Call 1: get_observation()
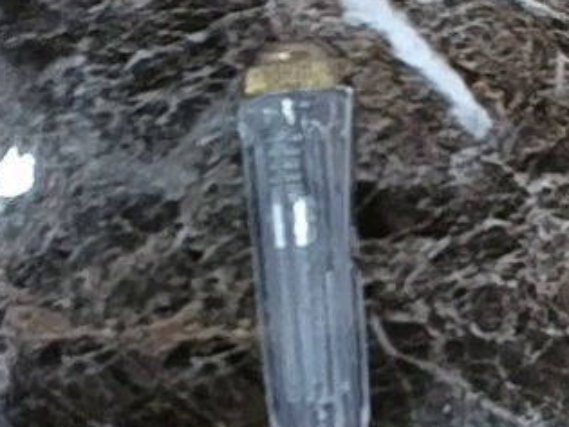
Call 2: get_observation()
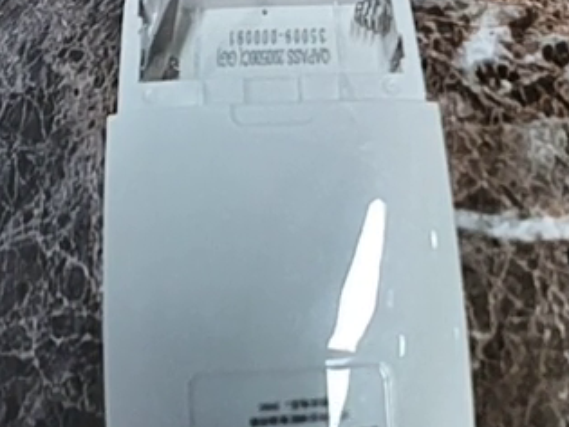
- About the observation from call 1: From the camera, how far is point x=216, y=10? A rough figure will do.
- 4 inches
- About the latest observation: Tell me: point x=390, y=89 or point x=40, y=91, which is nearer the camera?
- Point x=390, y=89
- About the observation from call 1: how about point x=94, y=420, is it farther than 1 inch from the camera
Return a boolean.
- True
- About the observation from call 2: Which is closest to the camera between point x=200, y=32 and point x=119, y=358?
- Point x=119, y=358
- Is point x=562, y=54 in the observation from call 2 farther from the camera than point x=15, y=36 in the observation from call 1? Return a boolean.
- True
